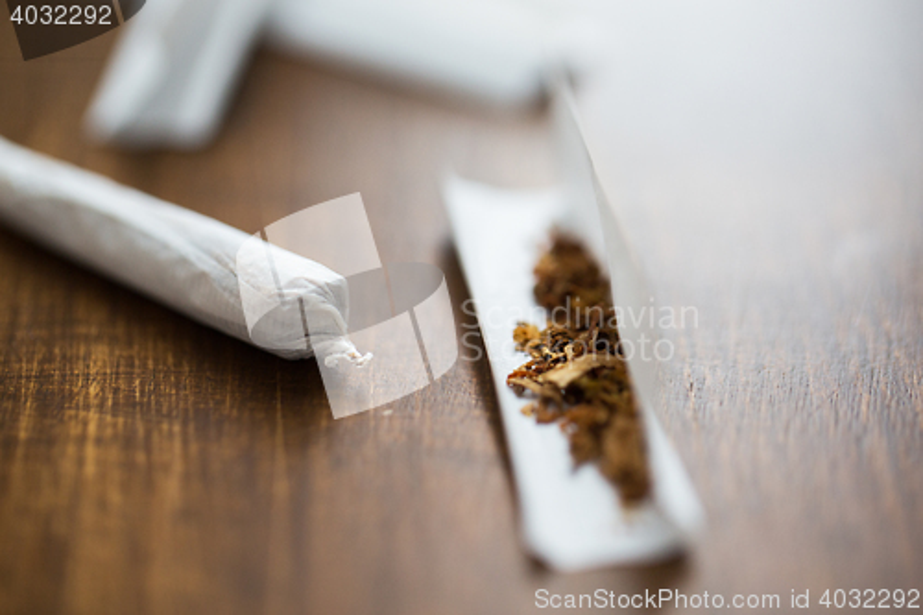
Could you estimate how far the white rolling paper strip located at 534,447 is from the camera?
131mm
